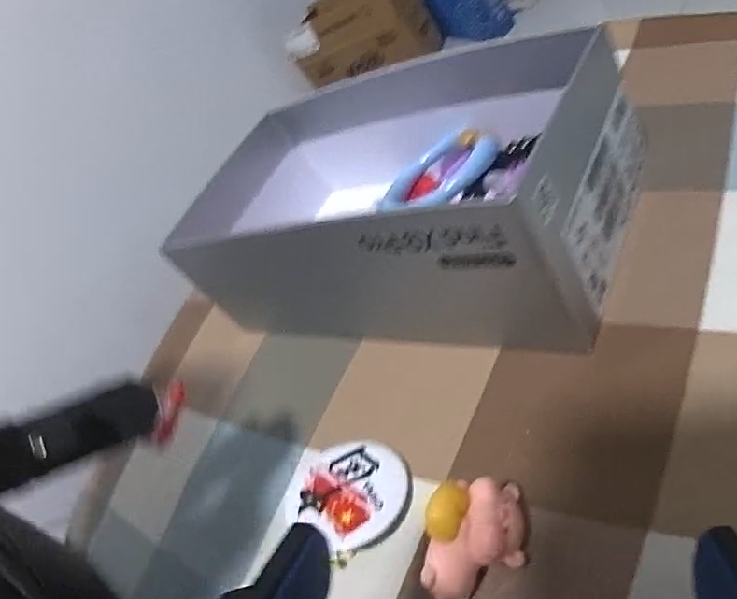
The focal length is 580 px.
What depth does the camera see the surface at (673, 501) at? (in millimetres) About 120 millimetres from the camera.
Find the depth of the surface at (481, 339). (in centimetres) Looks like 18.6 centimetres.
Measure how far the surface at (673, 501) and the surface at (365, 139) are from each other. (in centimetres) 21.6 centimetres or so.
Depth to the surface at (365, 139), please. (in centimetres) Roughly 27.6 centimetres from the viewpoint.
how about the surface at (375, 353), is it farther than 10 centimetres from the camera yes
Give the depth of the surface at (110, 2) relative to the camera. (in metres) Its depth is about 0.927 metres.
